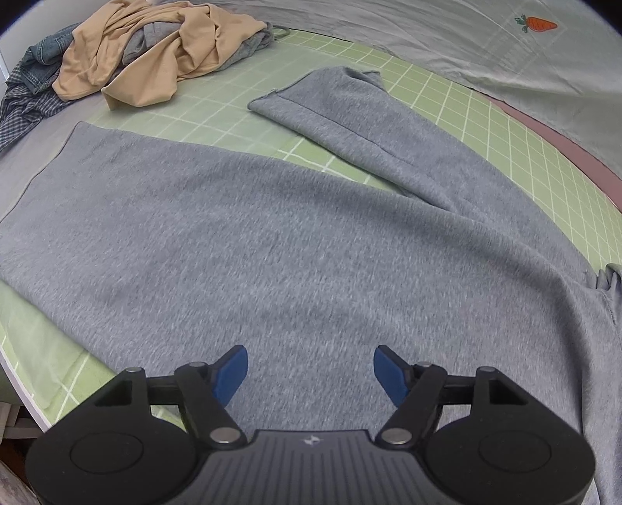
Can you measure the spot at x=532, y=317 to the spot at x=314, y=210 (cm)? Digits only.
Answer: 21.0
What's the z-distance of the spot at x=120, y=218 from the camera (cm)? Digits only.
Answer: 21.2
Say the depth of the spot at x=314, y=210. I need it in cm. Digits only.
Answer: 22.5
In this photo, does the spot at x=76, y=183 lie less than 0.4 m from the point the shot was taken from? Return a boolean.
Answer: true
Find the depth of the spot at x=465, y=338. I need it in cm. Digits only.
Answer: 19.6
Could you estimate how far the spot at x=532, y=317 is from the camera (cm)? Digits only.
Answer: 20.0
